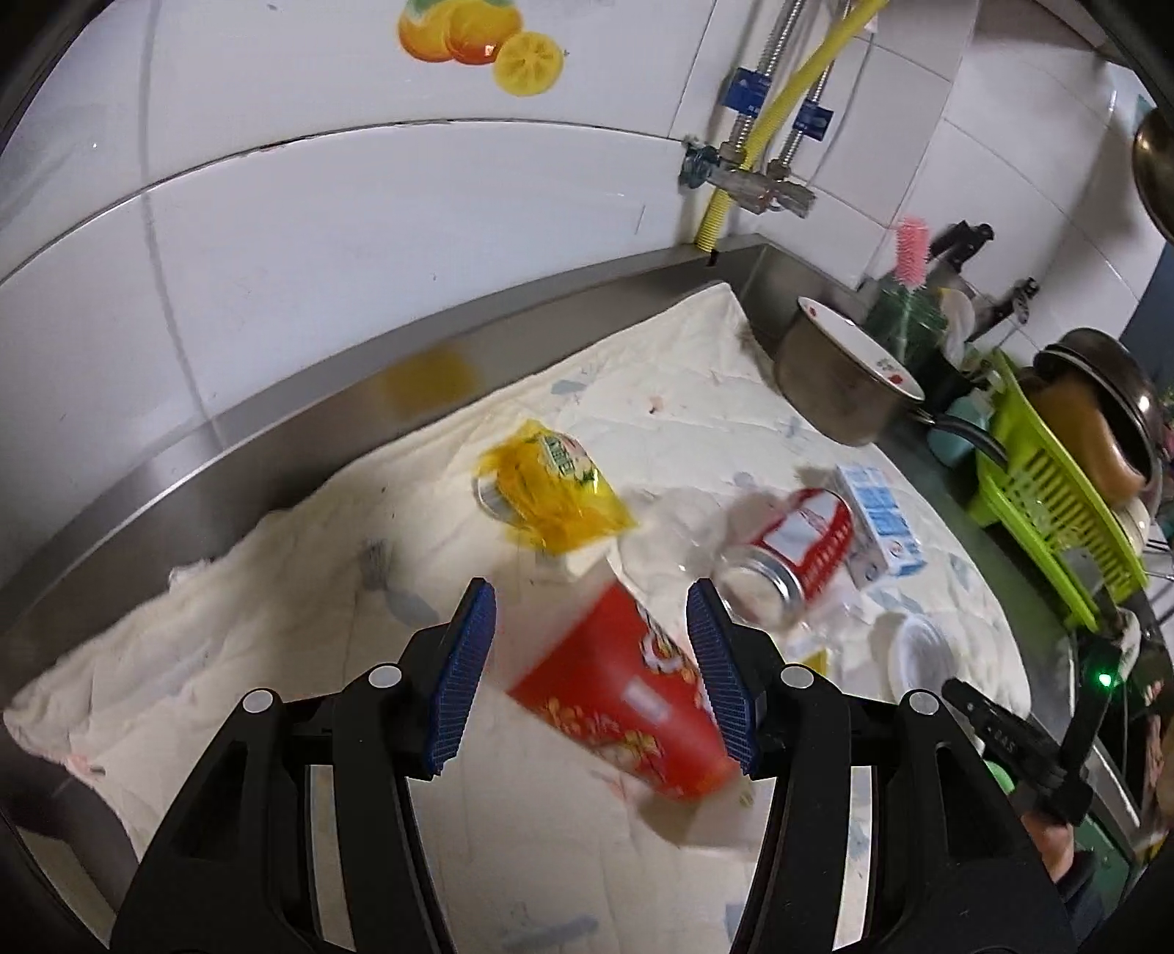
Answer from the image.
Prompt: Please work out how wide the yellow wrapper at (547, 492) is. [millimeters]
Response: 77

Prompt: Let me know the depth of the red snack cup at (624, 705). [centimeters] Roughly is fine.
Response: 17

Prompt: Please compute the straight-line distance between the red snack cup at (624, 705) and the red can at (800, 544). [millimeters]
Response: 150

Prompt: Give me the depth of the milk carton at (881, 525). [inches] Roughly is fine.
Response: 12

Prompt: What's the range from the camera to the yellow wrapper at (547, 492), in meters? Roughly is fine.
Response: 0.25

